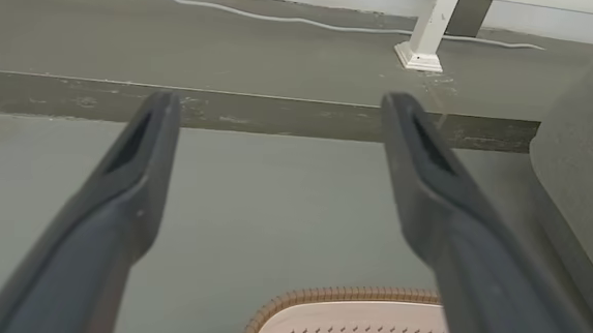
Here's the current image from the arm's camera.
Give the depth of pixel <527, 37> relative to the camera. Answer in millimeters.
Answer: Roughly 1094 mm.
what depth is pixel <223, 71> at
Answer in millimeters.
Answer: About 770 mm.
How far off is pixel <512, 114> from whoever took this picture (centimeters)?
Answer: Its depth is about 85.4 cm.
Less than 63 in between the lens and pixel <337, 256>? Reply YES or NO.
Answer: YES
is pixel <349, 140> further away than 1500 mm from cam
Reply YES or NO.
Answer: NO
